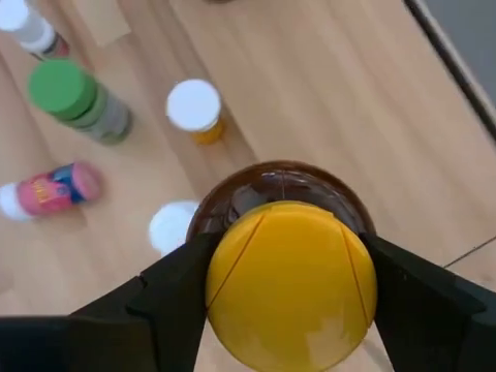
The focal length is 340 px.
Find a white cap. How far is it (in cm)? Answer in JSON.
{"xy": [194, 99], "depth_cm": 28.1}
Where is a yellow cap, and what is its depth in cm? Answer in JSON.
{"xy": [291, 288], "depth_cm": 8.5}
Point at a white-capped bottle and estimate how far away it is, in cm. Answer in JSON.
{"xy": [18, 20], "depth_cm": 28.9}
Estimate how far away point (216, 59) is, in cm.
30.9
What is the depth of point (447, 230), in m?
0.293
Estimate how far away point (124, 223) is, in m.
0.334
